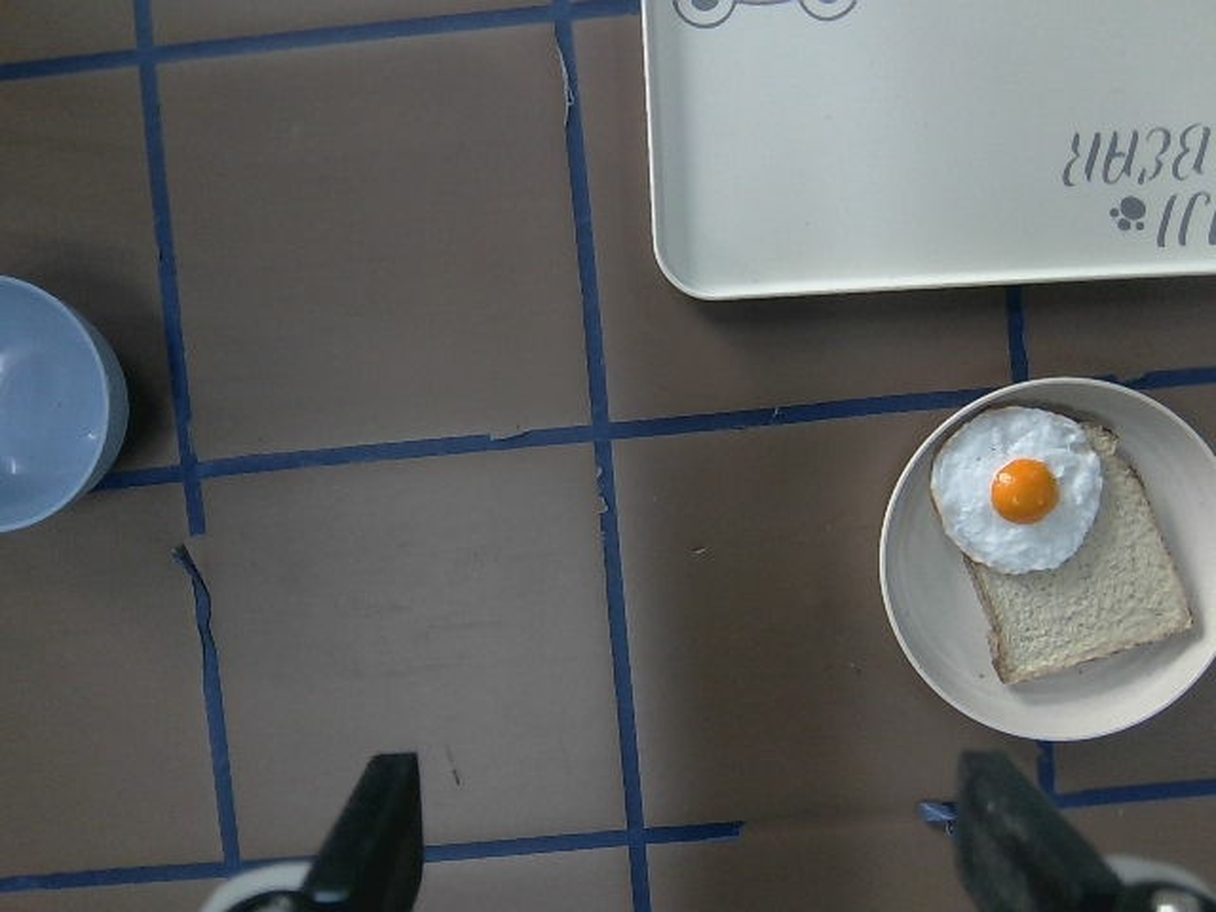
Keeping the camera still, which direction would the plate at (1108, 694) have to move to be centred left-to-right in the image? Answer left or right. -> left
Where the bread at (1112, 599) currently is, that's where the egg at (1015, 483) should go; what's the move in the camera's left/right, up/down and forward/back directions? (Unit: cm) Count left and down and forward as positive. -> (-6.1, 6.4, 1.7)
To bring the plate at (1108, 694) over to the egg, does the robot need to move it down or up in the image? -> up
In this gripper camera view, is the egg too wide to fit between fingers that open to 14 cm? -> no
